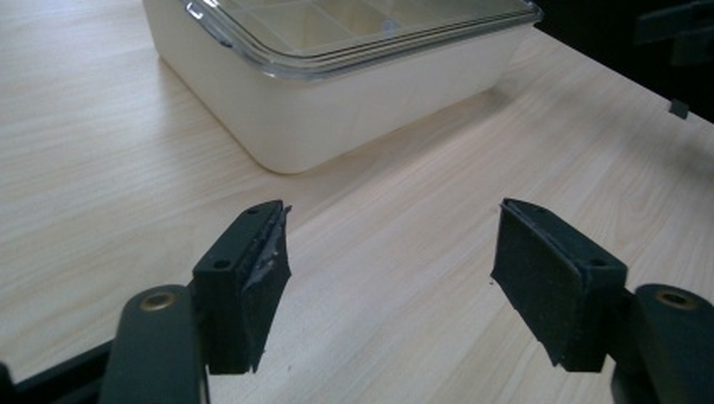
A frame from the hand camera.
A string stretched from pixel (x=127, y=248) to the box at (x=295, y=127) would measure 11 cm.
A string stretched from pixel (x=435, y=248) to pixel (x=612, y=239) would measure 15 cm.
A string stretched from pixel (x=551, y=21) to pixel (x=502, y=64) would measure 30 cm.
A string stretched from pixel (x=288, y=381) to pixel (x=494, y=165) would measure 22 cm.
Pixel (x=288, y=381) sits 16 cm from the camera.
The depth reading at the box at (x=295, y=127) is 20 cm.
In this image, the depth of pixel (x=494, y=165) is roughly 29 cm.
